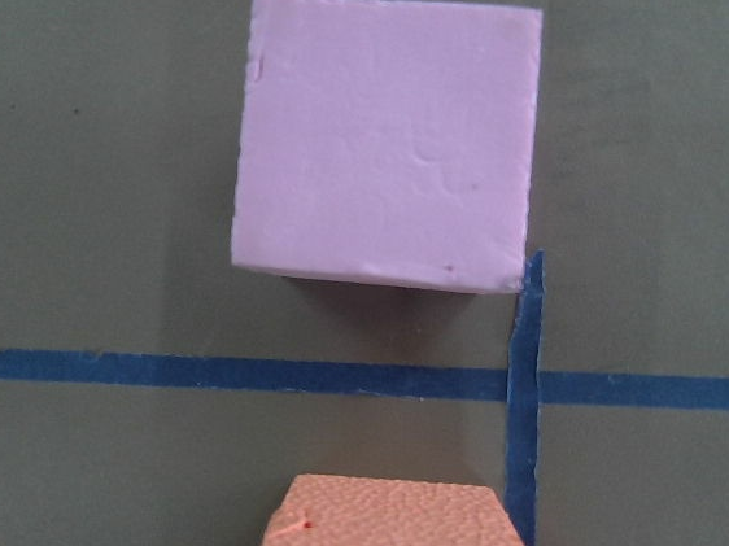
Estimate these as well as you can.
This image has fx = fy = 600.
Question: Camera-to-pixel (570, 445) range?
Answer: Roughly 181 mm.

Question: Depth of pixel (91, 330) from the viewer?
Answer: Roughly 187 mm.

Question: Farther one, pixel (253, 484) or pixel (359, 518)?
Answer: Pixel (253, 484).

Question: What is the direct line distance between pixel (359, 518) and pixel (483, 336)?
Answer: Roughly 65 mm.

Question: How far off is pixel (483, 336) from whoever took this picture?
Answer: Roughly 183 mm.

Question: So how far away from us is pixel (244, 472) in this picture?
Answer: Roughly 183 mm.

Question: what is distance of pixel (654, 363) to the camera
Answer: Roughly 182 mm.

